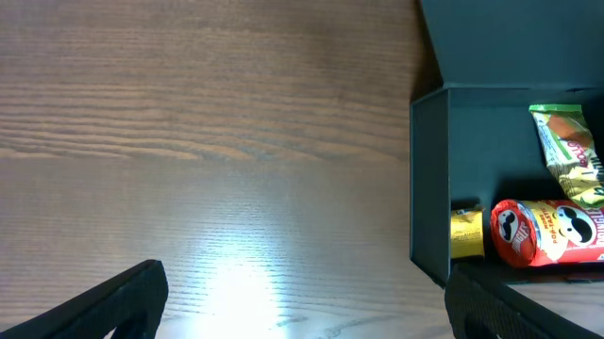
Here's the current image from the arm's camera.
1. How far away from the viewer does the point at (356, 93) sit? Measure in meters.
0.345
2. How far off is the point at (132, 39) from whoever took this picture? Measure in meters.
0.334
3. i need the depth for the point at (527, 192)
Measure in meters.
0.353
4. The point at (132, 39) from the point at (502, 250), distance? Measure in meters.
0.468
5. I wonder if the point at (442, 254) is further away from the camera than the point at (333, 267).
no
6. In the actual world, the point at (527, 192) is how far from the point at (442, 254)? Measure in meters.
0.158
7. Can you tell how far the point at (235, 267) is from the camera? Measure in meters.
0.347
